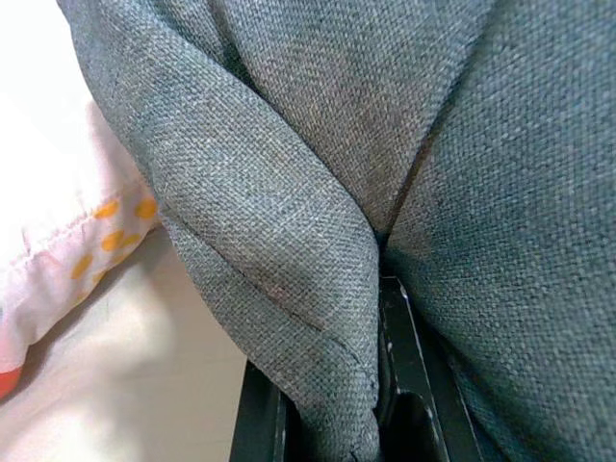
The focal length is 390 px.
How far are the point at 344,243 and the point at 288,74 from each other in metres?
0.030

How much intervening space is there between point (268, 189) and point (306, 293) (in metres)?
0.018

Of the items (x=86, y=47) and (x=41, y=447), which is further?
(x=41, y=447)

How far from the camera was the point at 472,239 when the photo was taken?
62 mm

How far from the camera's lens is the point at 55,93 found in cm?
20.1

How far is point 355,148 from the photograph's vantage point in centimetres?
6.8

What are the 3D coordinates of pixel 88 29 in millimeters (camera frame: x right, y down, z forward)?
(-46, -41, 80)

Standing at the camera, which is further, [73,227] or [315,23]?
[73,227]

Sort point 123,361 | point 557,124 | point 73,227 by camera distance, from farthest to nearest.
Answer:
point 123,361, point 73,227, point 557,124

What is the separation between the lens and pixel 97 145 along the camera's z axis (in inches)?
8.07

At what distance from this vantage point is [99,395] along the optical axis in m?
0.248

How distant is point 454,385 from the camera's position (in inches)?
2.58

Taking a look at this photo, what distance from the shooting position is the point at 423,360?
0.068 meters

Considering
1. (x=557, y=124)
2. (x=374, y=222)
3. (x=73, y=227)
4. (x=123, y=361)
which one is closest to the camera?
(x=557, y=124)

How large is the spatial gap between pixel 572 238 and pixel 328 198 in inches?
1.43

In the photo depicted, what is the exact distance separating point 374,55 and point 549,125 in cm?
2.7

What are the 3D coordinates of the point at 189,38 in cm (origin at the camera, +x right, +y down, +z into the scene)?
(-2.2, -3.5, 7.1)

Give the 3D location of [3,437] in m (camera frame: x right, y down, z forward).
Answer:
(-0.183, 0.123, 0.231)

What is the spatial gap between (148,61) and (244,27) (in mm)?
18

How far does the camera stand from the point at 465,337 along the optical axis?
2.61 inches

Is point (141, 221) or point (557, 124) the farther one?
point (141, 221)

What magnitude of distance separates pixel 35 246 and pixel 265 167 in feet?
0.600

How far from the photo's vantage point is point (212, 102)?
2.60 inches
